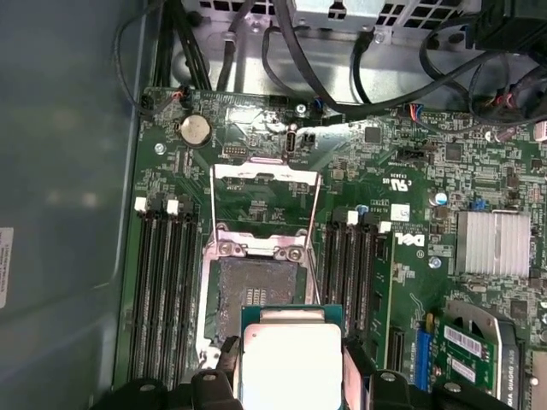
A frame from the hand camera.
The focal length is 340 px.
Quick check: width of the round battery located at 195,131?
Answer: 20 mm.
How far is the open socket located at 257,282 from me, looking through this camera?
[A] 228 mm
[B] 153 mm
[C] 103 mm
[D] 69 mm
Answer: A
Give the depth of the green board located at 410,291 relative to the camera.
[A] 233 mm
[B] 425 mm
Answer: A
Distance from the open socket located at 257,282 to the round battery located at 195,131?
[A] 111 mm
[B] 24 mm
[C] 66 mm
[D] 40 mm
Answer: A
